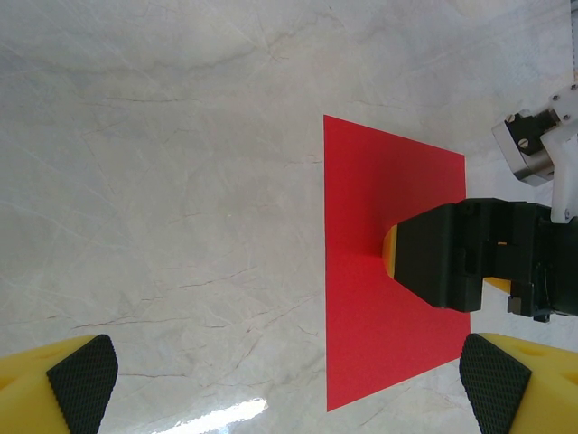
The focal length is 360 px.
**Question:** Taking depth into account, what's the distance between the point at x=168, y=166 and the point at x=296, y=354 (inches)?
**Answer:** I'd say 5.1 in.

**Question:** Which object has the greater depth, the point at x=296, y=354 or the point at x=78, y=47?
**Answer:** It would be the point at x=296, y=354.

**Question:** Who's closer to the camera, the point at x=54, y=268 or the point at x=194, y=216?
**Answer:** The point at x=54, y=268 is closest.

**Question:** Quick one: depth of the point at x=168, y=166 (inches)?
**Answer:** 6.6 in from the camera.

**Question:** Can you tell how far the point at x=128, y=95 is from the camera (inches)?
**Answer:** It's about 6.3 in away.

**Question:** depth of the point at x=19, y=279
Measure in inches.
**Answer:** It's roughly 5.2 in from the lens.

**Question:** Estimate, in the real 3D scene, the distance from the point at x=128, y=95 to the point at x=19, y=279. Measure in inches.
**Answer:** It's about 3.5 in.

